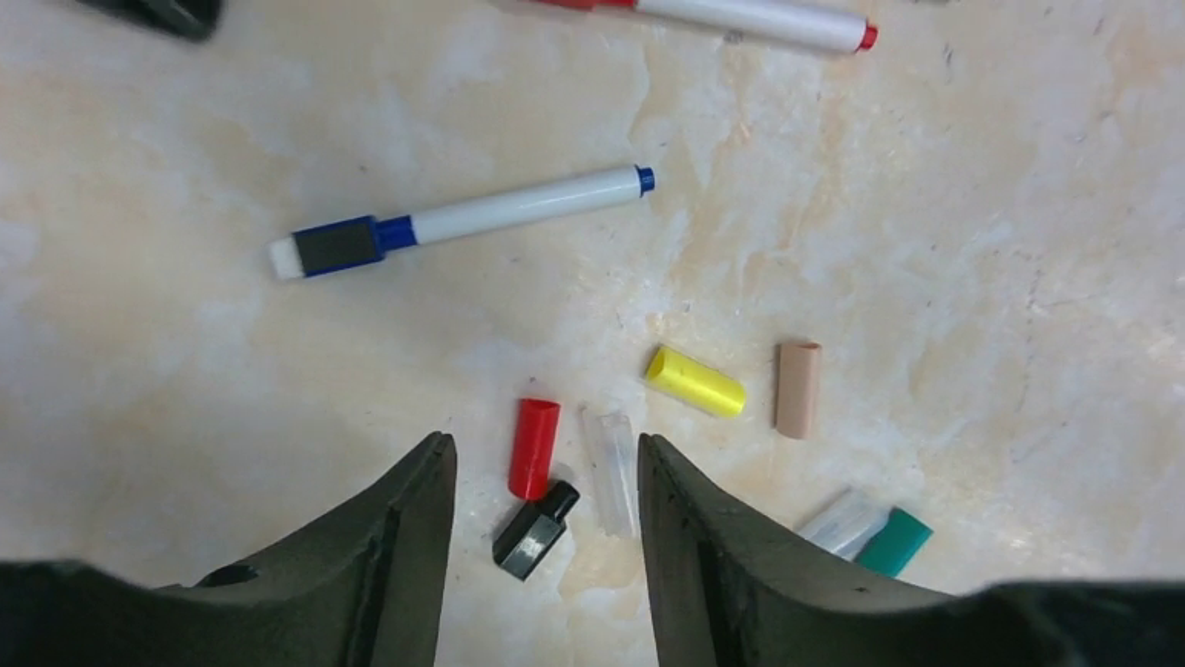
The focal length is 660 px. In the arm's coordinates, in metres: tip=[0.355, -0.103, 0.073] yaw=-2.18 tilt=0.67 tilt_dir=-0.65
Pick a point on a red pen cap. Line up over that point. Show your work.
Red pen cap: at (537, 413)
Where the gripper would land: (538, 389)
Gap right in the image ≈ -0.001 m
Gap up in the image ≈ -0.006 m
Image right, in the arm's axes = (cos(yaw), sin(yaw)) = (cos(-2.18), sin(-2.18)) = (-0.572, -0.820)
Image up, in the arm's axes = (-sin(yaw), cos(yaw)) = (0.820, -0.572)
Move = gap right × image right + gap up × image up = -0.001 × (-0.572, -0.820) + (-0.006) × (0.820, -0.572) = (-0.004, 0.004) m
Target = tip + move = (0.355, -0.103) + (-0.004, 0.004) = (0.351, -0.099) m
Distance to move = √((-0.004)² + 0.004²) = 0.006 m
Lined up to begin with (within 0.02 m)? 0.006 < 0.02, so yes
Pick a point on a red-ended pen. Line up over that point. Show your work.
Red-ended pen: at (843, 37)
Where the gripper would land: (538, 389)
Gap right in the image ≈ 0.088 m
Gap up in the image ≈ 0.105 m
Image right, in the arm's axes = (cos(yaw), sin(yaw)) = (cos(-2.18), sin(-2.18)) = (-0.572, -0.820)
Image up, in the arm's axes = (-sin(yaw), cos(yaw)) = (0.820, -0.572)
Move = gap right × image right + gap up × image up = 0.088 × (-0.572, -0.820) + 0.105 × (0.820, -0.572) = (0.036, -0.132) m
Target = tip + move = (0.355, -0.103) + (0.036, -0.132) = (0.391, -0.235) m
Distance to move = √(0.036² + (-0.132)²) = 0.137 m
Lined up to begin with (within 0.02 m)? 0.137 ≥ 0.02, so no
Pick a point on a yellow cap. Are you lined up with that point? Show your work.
Yellow cap: at (676, 376)
Where the gripper would land: (538, 389)
Gap right in the image ≈ 0.042 m
Gap up in the image ≈ 0.006 m
Image right, in the arm's axes = (cos(yaw), sin(yaw)) = (cos(-2.18), sin(-2.18)) = (-0.572, -0.820)
Image up, in the arm's axes = (-sin(yaw), cos(yaw)) = (0.820, -0.572)
Move = gap right × image right + gap up × image up = 0.042 × (-0.572, -0.820) + 0.006 × (0.820, -0.572) = (-0.019, -0.038) m
Target = tip + move = (0.355, -0.103) + (-0.019, -0.038) = (0.336, -0.141) m
Distance to move = √((-0.019)² + (-0.038)²) = 0.042 m
Lined up (within 0.02 m)? 0.042 ≥ 0.02, so no
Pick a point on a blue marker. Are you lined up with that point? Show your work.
Blue marker: at (338, 246)
Where the gripper would land: (538, 389)
Gap right in the image ≈ -0.056 m
Gap up in the image ≈ 0.045 m
Image right, in the arm's axes = (cos(yaw), sin(yaw)) = (cos(-2.18), sin(-2.18)) = (-0.572, -0.820)
Image up, in the arm's axes = (-sin(yaw), cos(yaw)) = (0.820, -0.572)
Move = gap right × image right + gap up × image up = -0.056 × (-0.572, -0.820) + 0.045 × (0.820, -0.572) = (0.069, 0.020) m
Target = tip + move = (0.355, -0.103) + (0.069, 0.020) = (0.424, -0.083) m
Distance to move = √(0.069² + 0.020²) = 0.072 m
Lined up (within 0.02 m)? 0.072 ≥ 0.02, so no
